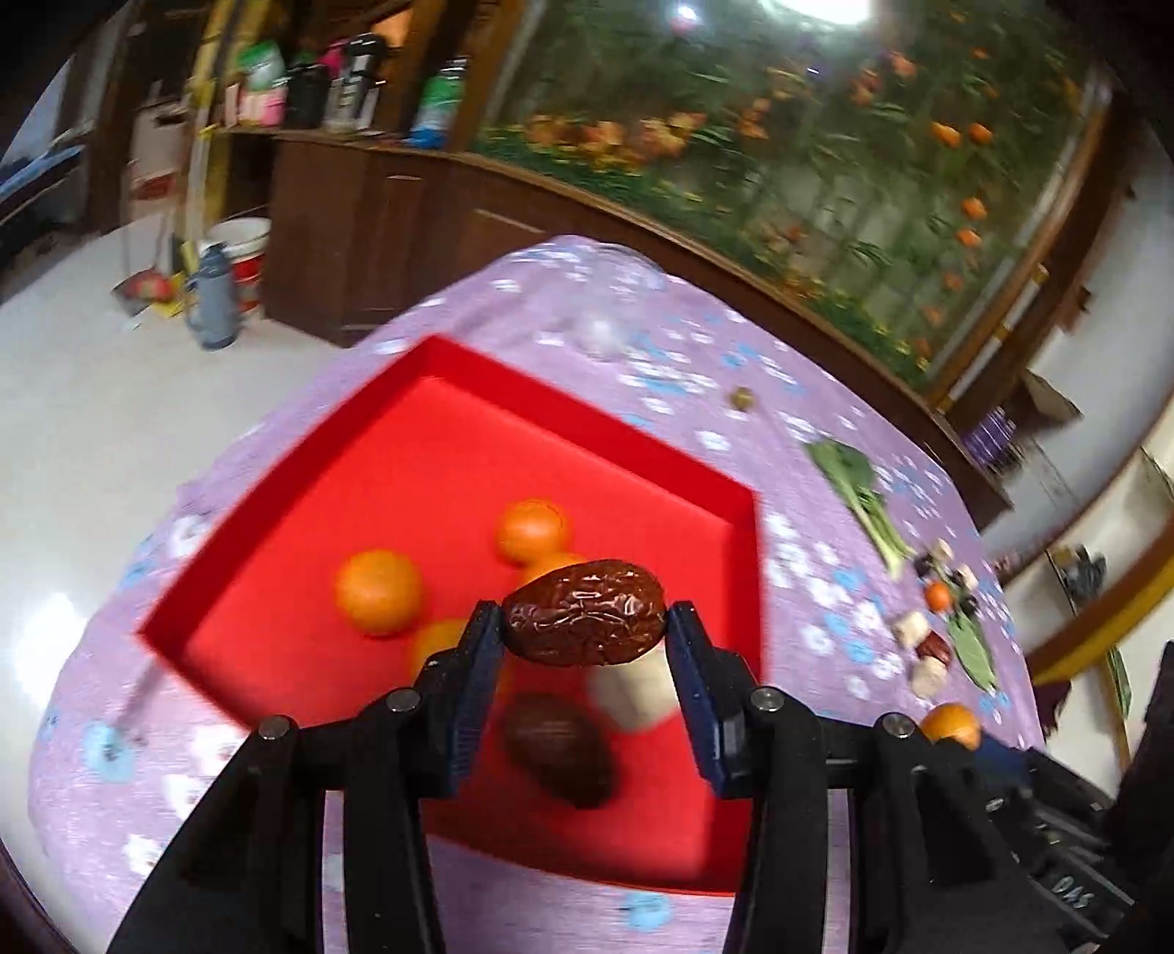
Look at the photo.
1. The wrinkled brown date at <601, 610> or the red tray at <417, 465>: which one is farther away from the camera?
the red tray
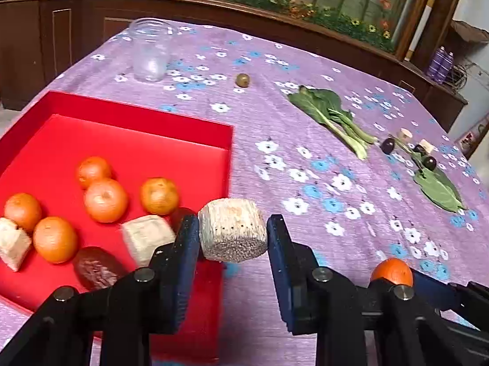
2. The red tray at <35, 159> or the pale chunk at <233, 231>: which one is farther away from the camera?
the red tray
